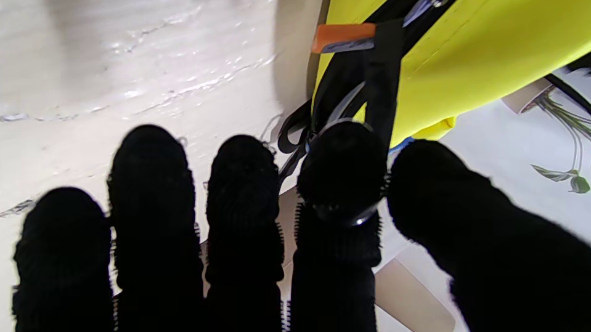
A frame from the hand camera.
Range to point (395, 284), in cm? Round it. About 50 cm from the camera.
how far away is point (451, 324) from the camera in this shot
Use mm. About 486 mm.
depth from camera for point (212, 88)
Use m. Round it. Looks like 0.18 m.
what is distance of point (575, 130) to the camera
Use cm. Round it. About 85 cm.
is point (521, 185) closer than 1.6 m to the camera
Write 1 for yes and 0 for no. 1
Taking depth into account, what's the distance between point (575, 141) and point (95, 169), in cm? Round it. It comes to 101 cm.
